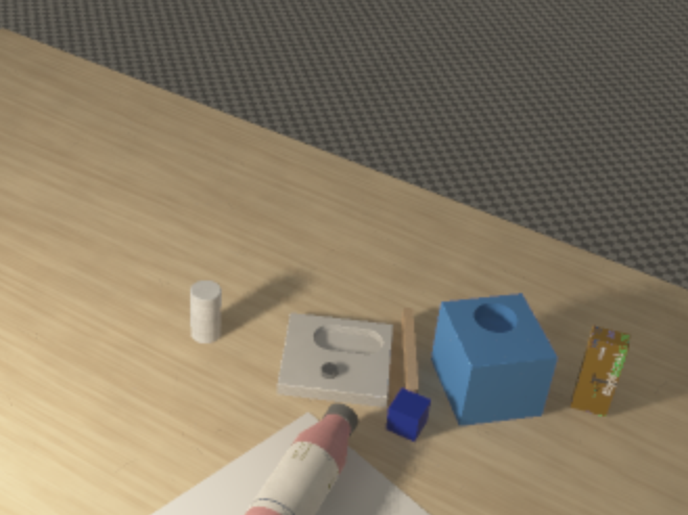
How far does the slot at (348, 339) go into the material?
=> 1 cm
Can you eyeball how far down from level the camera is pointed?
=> 39°
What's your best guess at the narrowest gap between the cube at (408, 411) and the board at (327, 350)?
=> 1 cm
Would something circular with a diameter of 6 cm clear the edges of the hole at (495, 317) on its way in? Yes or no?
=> no
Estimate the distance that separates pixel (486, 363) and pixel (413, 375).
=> 9 cm
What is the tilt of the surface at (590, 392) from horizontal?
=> 90°
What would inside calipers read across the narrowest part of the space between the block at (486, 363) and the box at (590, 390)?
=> 3 cm
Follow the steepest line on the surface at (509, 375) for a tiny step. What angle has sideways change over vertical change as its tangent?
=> 0°
